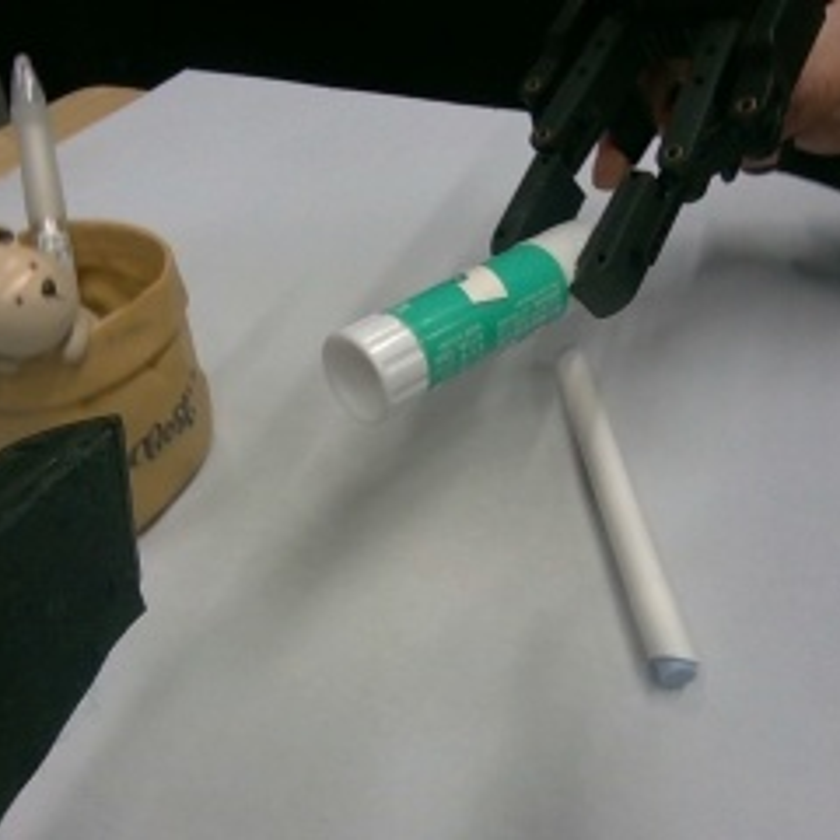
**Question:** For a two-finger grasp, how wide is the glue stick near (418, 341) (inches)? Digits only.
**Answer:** 0.8

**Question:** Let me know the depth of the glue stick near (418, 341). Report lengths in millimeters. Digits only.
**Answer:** 187

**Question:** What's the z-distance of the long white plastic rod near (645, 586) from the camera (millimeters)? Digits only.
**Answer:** 224

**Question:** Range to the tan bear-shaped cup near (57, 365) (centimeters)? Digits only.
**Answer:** 20.0

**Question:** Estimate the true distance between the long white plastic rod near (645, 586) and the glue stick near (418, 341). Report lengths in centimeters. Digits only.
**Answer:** 10.3

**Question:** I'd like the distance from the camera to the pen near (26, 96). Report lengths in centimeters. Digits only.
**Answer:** 24.1

